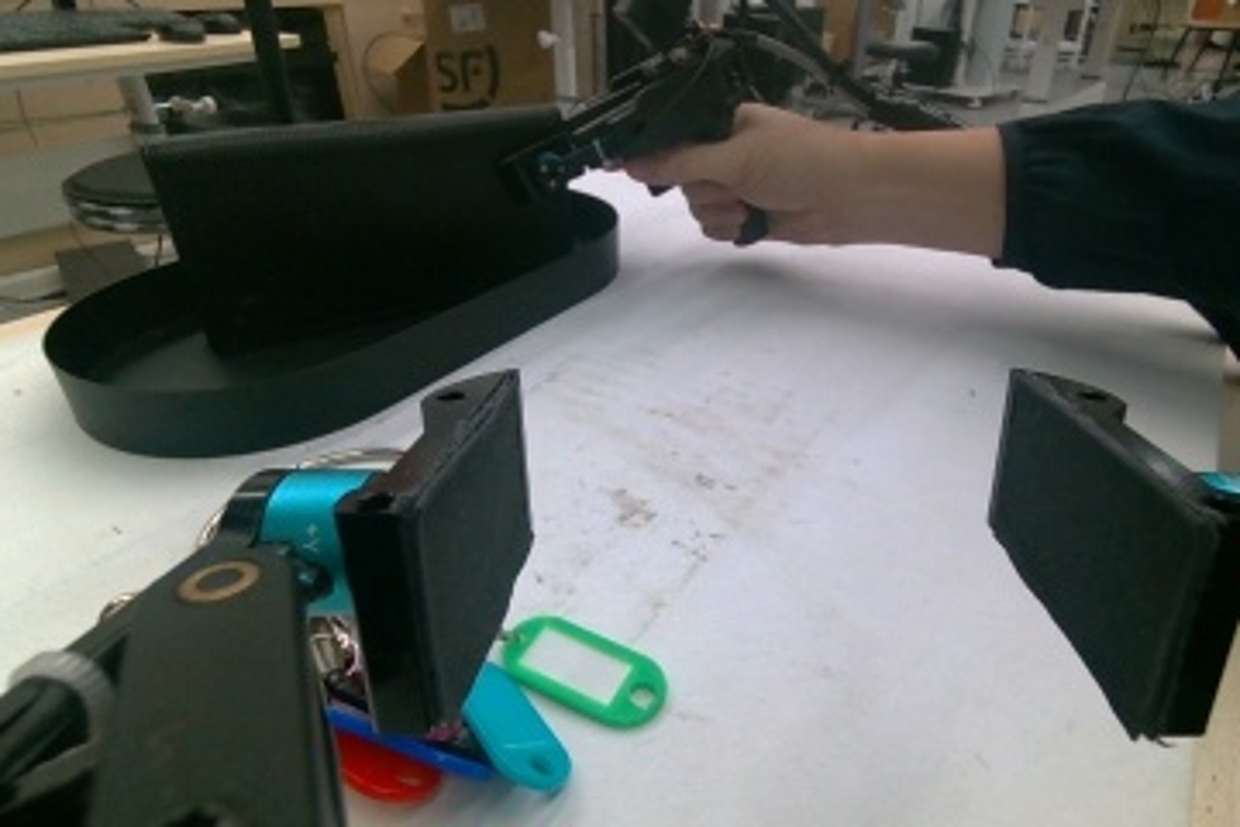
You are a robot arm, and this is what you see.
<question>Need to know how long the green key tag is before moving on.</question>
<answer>About 4.6cm.</answer>
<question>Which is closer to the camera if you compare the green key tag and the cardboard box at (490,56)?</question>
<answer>The green key tag.</answer>
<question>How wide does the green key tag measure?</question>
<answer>About 2.0cm.</answer>
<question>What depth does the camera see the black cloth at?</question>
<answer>About 32.7cm.</answer>
